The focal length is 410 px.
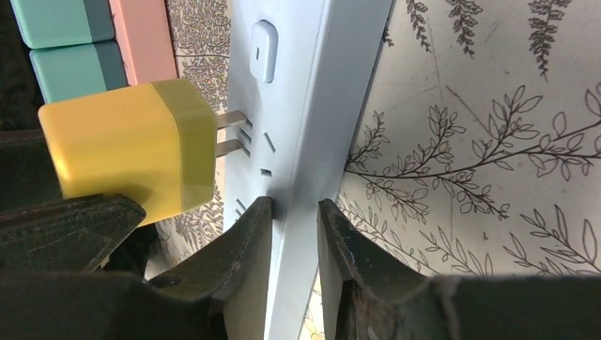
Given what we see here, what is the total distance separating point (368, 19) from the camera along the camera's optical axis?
107 millimetres

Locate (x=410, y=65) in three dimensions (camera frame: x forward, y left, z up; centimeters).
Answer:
(11.5, -3.2, 3.0)

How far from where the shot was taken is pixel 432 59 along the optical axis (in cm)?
10.9

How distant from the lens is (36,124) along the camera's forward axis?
13.78 inches

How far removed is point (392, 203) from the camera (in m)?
0.14

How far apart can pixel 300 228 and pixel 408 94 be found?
66 mm

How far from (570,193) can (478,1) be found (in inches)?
1.94

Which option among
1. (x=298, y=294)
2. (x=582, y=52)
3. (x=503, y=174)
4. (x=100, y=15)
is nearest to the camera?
(x=582, y=52)

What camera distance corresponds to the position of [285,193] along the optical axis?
139mm

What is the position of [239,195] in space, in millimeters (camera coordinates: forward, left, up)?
(167, 25, -11)

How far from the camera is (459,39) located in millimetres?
101

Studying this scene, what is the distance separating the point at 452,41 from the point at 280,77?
0.157ft

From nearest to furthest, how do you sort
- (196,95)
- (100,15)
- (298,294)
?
(196,95), (298,294), (100,15)

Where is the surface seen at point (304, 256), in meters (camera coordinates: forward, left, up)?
(0.172, -0.002, -0.036)

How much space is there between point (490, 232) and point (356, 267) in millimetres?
50

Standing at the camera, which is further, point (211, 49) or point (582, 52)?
point (211, 49)

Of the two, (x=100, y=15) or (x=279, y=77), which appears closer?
(x=279, y=77)

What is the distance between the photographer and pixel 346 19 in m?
0.10

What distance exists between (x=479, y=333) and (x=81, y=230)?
108mm

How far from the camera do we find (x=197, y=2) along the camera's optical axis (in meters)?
0.20

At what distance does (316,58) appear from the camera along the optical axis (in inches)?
4.12

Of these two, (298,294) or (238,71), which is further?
(298,294)

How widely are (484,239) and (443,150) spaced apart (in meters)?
0.03
